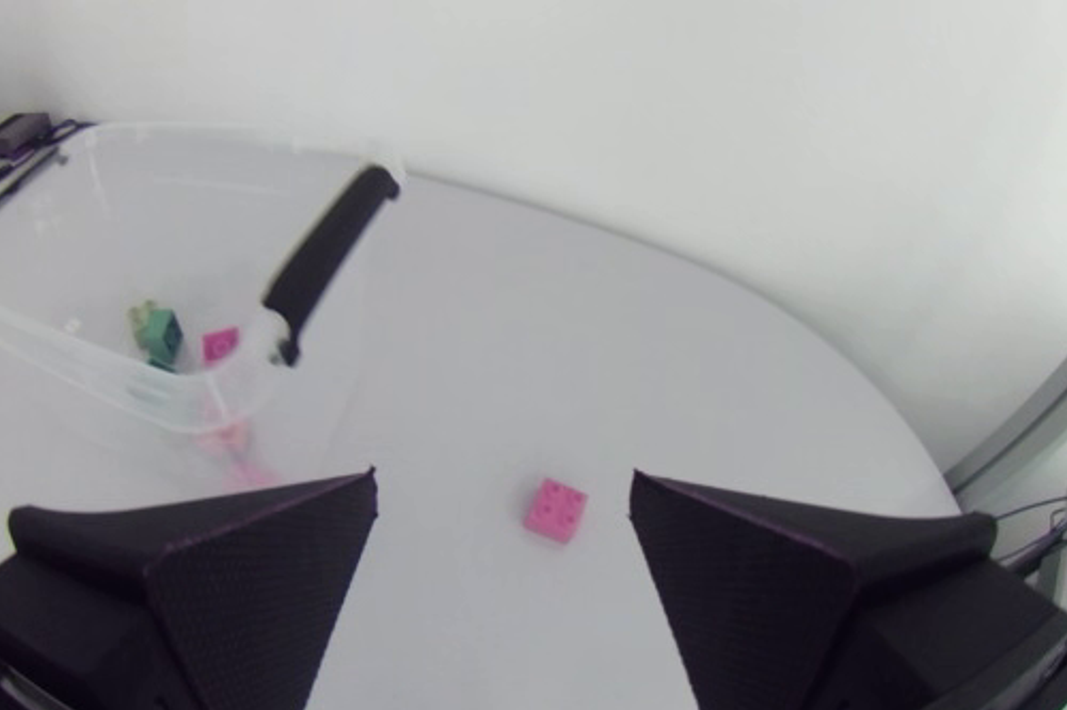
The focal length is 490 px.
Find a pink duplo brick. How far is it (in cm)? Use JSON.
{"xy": [560, 502], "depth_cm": 30.3}
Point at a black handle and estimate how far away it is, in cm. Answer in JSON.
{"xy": [299, 286], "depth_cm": 15.8}
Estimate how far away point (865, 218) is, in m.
0.437
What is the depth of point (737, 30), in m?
0.350
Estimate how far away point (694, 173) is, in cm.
48.0
